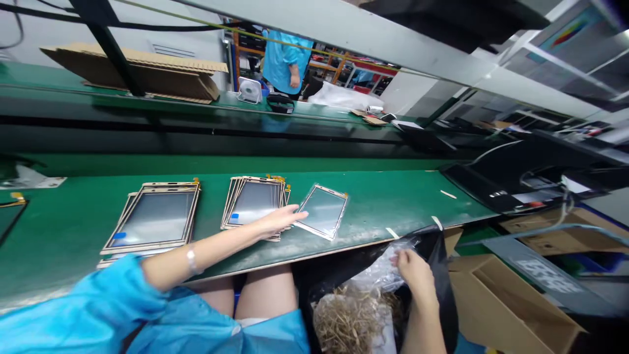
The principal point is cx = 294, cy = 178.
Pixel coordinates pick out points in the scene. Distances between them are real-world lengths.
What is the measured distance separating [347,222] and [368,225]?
0.072 m

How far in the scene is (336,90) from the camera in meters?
1.553

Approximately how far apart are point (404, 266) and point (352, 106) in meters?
1.771

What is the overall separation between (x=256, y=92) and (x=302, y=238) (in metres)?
1.066

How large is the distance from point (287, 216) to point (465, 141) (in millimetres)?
2581

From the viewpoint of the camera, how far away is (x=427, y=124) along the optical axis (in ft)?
4.704

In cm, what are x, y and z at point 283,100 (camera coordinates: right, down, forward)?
(-7.8, -70.2, 106.3)

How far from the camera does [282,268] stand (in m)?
0.464

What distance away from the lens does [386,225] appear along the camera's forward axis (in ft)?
1.590

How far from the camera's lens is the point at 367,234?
1.438 feet

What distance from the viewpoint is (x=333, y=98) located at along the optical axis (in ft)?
5.213

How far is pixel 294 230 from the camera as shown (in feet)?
1.312

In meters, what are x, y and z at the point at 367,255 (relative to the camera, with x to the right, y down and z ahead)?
(0.222, 0.316, 0.480)

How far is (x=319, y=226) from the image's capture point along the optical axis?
35.91 inches

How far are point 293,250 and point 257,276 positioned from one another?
21.8 centimetres

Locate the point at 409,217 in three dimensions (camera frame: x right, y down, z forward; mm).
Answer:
(393, 179, 535)

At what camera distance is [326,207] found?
1.072 m

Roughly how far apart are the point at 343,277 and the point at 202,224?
0.436 metres
